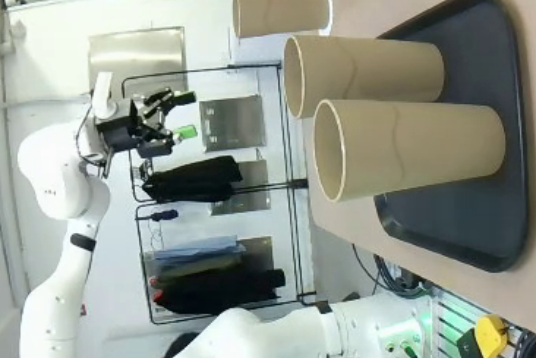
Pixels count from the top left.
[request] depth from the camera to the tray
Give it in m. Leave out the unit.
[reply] 0.517
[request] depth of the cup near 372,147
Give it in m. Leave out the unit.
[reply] 0.402
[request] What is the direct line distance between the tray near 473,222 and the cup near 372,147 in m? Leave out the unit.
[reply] 0.175
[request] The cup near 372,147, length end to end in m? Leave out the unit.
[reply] 0.172
